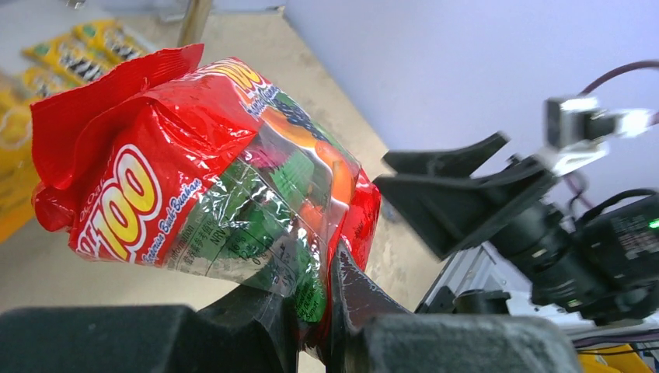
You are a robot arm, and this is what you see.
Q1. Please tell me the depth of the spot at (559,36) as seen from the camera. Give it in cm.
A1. 54.6

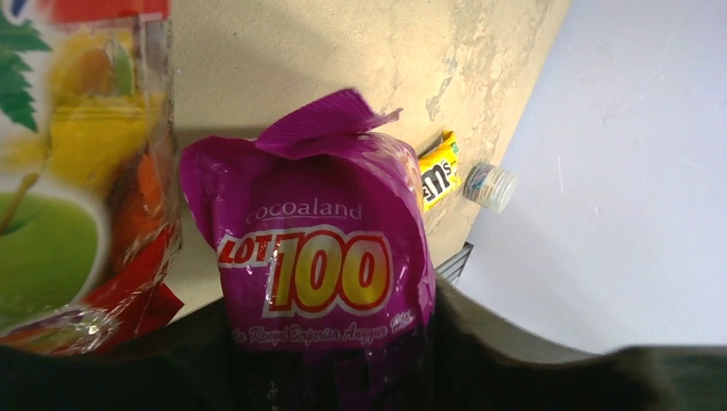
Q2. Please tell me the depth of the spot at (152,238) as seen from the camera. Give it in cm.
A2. 8.6

